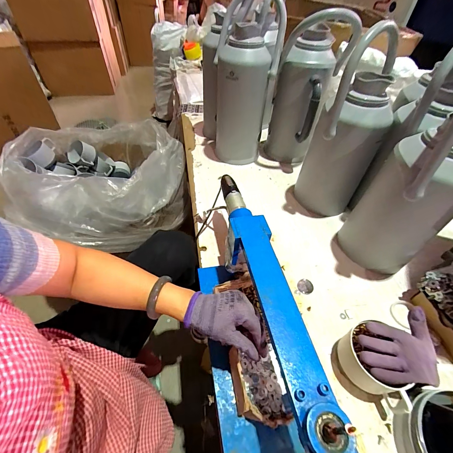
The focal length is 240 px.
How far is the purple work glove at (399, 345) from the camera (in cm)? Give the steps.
Edge pixels: (358, 352), (435, 352)
Physical size ~ 13.1 cm
Size in pixels = 435 - 358 = 77 px
Depth = focal length * physical size / size in pixels = 240 * 13.1 / 77 = 40.8 cm
